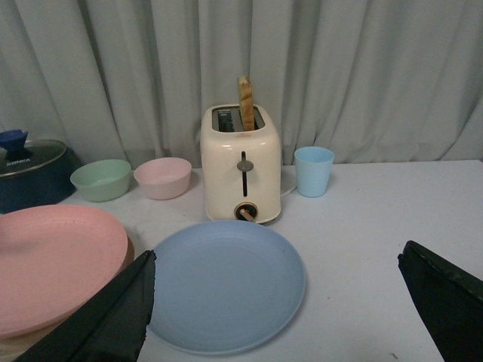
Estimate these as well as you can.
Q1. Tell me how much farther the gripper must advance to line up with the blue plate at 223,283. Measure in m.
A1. 0.218 metres

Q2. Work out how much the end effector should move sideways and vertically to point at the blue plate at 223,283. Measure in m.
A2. Left by 0.035 metres, down by 0.260 metres

